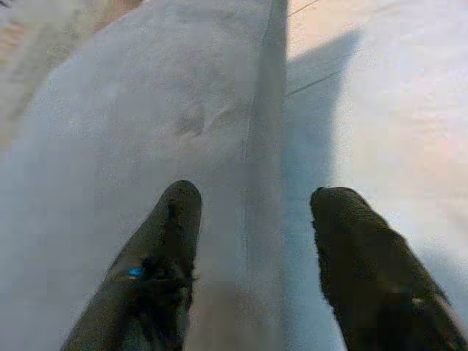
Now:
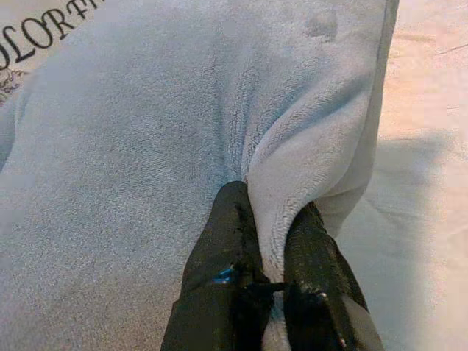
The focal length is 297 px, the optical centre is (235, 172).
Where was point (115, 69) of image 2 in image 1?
out of view
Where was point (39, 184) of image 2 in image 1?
out of view
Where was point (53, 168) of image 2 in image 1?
out of view
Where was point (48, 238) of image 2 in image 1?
out of view
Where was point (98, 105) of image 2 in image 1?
out of view
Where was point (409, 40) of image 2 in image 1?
out of view
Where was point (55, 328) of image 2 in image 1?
out of view
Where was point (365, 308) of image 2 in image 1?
on the gripper
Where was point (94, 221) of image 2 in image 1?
out of view
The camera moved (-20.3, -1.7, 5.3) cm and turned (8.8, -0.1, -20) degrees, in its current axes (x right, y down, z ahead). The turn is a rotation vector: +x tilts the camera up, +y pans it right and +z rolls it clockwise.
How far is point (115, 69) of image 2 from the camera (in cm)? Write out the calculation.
Match in image 1: out of view, so can't triangulate
Depth ≈ 11.5 cm
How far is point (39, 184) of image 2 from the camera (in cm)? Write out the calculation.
Match in image 1: out of view, so can't triangulate
Depth ≈ 9.8 cm
